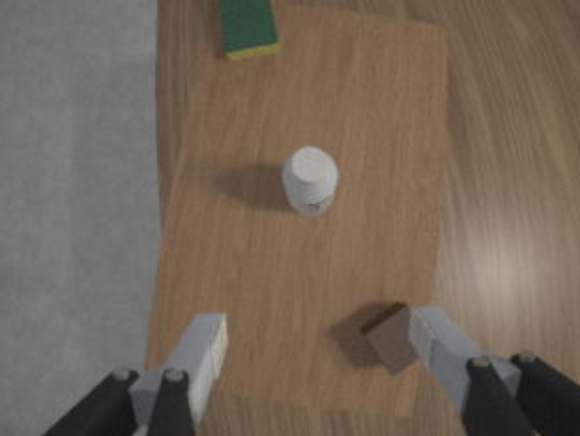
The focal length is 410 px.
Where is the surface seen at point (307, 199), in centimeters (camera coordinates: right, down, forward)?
(1.6, -1.7, 36.6)

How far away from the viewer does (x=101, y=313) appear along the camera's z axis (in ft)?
4.159

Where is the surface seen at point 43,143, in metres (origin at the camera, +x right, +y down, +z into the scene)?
(-0.953, -0.283, 1.369)

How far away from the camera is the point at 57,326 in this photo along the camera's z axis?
1.269 metres

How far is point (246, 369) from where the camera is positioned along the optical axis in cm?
43.2

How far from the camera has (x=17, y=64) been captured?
143.4 centimetres

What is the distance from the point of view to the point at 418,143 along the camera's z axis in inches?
17.97

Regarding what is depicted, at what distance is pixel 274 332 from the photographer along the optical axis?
1.431 feet

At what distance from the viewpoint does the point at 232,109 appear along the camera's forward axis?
1.555 ft

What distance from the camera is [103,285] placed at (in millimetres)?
1280
